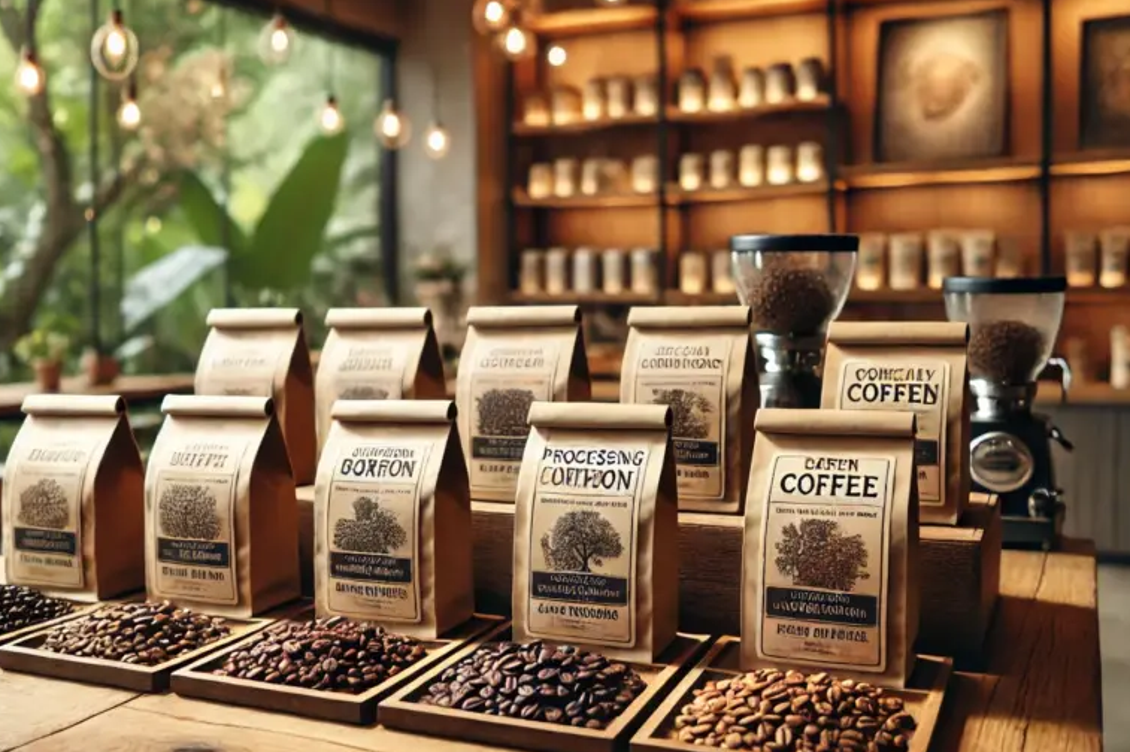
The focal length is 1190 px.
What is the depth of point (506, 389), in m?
1.384
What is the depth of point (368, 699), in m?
1.050
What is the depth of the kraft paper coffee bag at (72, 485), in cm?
137.8
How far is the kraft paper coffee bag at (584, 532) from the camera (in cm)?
111.6
